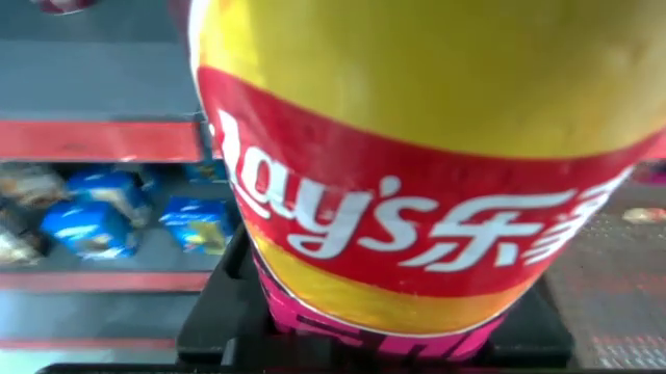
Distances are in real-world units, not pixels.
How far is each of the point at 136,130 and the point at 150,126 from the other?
13 mm

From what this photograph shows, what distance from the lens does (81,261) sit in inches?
18.60

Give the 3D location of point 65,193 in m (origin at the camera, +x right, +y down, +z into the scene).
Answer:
(-0.337, 0.010, 0.427)

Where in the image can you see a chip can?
(416, 156)

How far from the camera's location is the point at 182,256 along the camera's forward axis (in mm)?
490

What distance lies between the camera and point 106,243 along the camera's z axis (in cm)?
44.6

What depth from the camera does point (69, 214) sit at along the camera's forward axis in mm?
424

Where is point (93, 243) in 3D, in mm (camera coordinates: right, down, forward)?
(-312, 76, 441)

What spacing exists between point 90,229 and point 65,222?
3.4 centimetres

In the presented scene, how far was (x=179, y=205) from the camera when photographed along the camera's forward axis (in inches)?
17.50

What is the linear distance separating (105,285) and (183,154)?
0.31m

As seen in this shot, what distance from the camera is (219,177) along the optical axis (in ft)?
1.79

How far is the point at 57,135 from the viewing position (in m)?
0.29

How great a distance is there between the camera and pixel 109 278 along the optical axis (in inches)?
18.64
